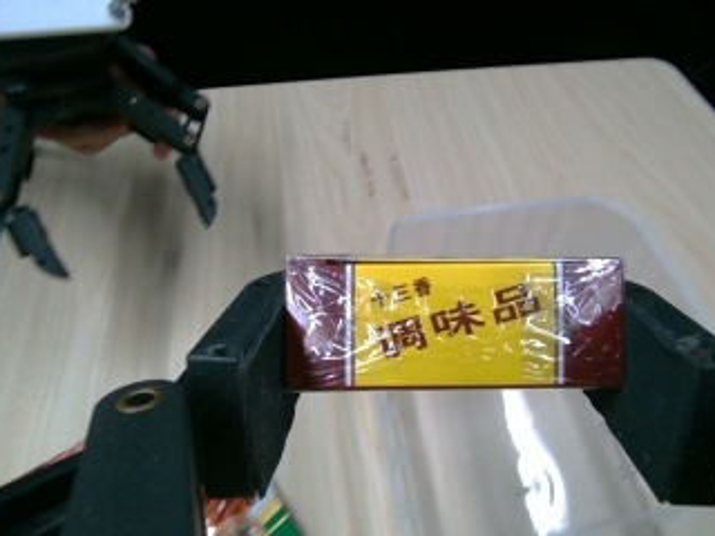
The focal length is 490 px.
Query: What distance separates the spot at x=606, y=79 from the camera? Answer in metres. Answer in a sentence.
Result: From the viewpoint of this photo, the spot at x=606, y=79 is 0.466 metres away.
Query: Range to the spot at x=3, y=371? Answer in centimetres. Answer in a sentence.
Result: The spot at x=3, y=371 appears at a camera distance of 29.5 centimetres.
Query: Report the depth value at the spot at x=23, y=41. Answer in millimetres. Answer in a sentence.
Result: The distance from the camera to the spot at x=23, y=41 is 226 millimetres.
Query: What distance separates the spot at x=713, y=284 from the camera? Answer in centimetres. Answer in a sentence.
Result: The spot at x=713, y=284 sits 31.8 centimetres from the camera.
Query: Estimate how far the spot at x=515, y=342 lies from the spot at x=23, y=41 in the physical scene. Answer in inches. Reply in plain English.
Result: Straight-line distance, the spot at x=23, y=41 to the spot at x=515, y=342: 10.0 inches.
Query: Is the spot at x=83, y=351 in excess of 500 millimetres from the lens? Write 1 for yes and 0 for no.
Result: 0
